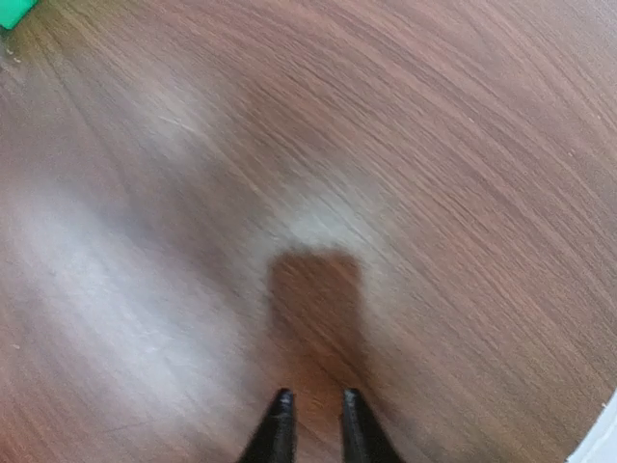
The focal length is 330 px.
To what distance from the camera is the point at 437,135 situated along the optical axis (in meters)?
0.133

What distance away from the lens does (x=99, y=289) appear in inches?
4.91

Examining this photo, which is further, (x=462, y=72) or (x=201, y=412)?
(x=462, y=72)

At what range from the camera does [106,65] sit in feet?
0.462

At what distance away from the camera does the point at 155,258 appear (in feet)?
0.415

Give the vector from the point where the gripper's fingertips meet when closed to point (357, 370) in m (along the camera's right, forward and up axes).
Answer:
(0.016, 0.028, -0.001)

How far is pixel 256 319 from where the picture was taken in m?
0.123

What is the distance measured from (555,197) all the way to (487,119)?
0.169 ft

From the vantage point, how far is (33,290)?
124 mm

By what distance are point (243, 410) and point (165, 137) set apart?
123mm

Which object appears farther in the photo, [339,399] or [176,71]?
[176,71]

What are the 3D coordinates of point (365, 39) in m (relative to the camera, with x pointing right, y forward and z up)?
(0.026, 0.140, 0.093)

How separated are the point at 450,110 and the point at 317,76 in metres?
0.063

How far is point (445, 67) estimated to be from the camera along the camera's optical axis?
0.452 feet

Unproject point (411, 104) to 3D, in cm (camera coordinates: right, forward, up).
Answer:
(4.4, 13.5, 5.6)

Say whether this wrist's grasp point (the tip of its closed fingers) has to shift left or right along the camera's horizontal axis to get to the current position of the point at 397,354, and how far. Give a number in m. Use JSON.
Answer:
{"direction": "right", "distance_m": 0.032}

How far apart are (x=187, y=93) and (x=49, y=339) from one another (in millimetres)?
141

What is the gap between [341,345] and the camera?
122 mm

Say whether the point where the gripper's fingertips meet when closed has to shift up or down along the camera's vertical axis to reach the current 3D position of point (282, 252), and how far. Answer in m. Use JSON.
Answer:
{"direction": "up", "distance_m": 0.046}

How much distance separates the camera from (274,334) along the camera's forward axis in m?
0.122

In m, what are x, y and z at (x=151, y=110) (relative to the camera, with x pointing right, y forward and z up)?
(-0.077, 0.136, 0.057)

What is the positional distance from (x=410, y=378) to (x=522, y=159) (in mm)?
112

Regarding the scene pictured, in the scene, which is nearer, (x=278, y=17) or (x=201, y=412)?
(x=201, y=412)

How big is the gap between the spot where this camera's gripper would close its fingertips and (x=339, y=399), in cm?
3.1

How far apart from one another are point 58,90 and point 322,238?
6.96 inches
